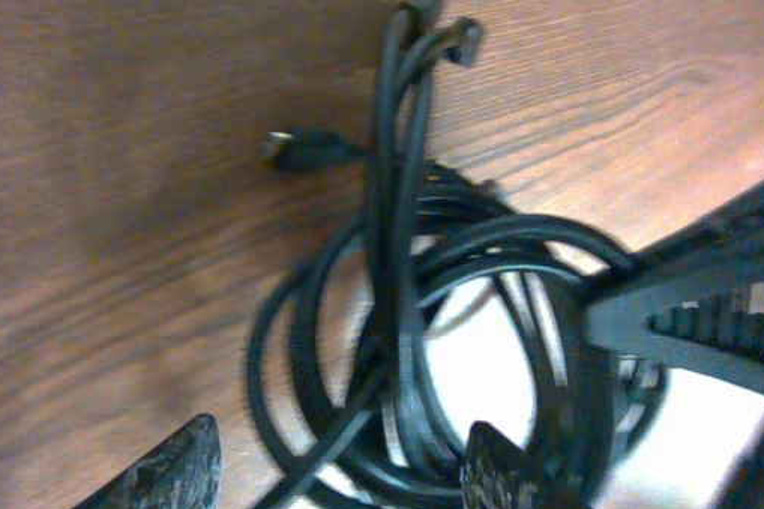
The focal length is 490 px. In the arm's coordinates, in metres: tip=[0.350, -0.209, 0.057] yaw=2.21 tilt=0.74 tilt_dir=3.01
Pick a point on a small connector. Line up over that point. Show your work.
Small connector: at (302, 150)
Where the gripper would land: (229, 385)
Error right in the picture ≈ 0.023 m
Error up in the picture ≈ 0.078 m
Picture right, in the arm's axes = (cos(yaw), sin(yaw)) = (cos(2.21), sin(2.21)) = (-0.597, 0.803)
Picture up, in the arm's axes = (-sin(yaw), cos(yaw)) = (-0.803, -0.597)
Move = error right × picture right + error up × picture up = 0.023 × (-0.597, 0.803) + 0.078 × (-0.803, -0.597) = (-0.076, -0.028) m
Target = tip + move = (0.350, -0.209) + (-0.076, -0.028) = (0.274, -0.237) m
Length of the move = √((-0.076)² + (-0.028)²) = 0.081 m
Lined up before the move (within 0.02 m)? 0.081 ≥ 0.02, so no
